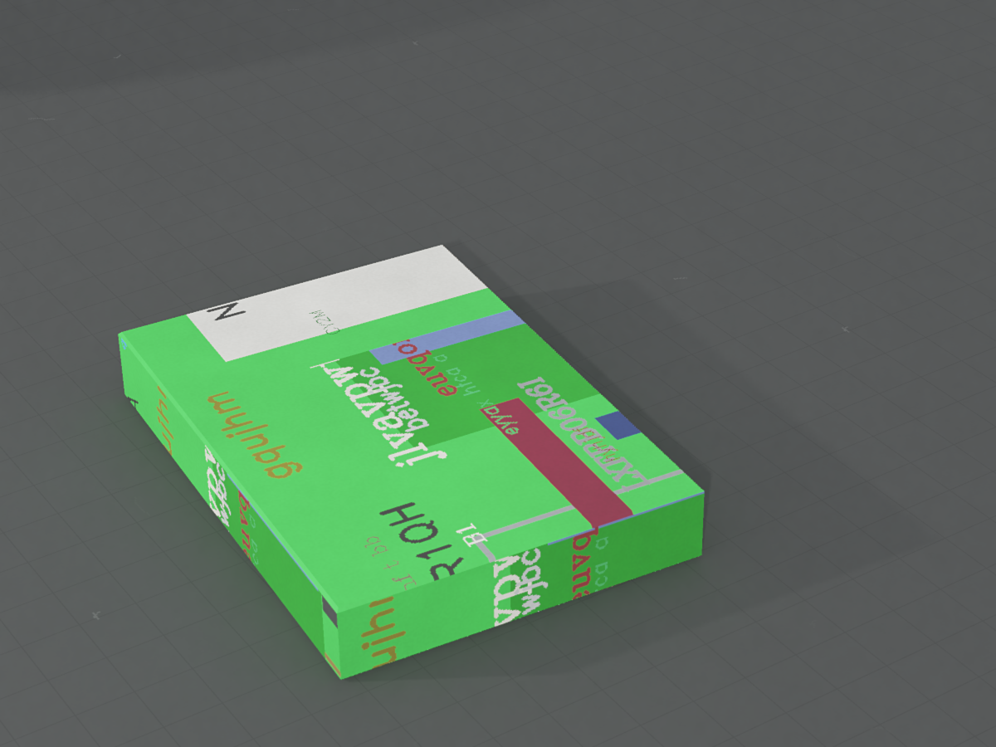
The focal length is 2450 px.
Depth order question: does the surface at (x=614, y=237) come after the box at (x=406, y=456) going away from the camera? True or false? True.
Tell me the distance between the surface at (x=120, y=654) and the box at (x=406, y=456). Report lengths in centimetres. A rough figure will do. Around 8 centimeters.
how far past the surface at (x=404, y=740) is the surface at (x=455, y=351), depth-wise
Report lengths in centimetres. A rough figure will do. Approximately 10 centimeters.
What is the depth value of the surface at (x=319, y=536) in centimetres? A rough figure will do. Estimated at 57 centimeters.
Distance of the surface at (x=120, y=654) from the lens in centimetres? A rough figure will do. It's about 57 centimeters away.
How far into the scene is the surface at (x=259, y=539), counting from the camera in centimetres? A rough figure will do. 59 centimeters or so.
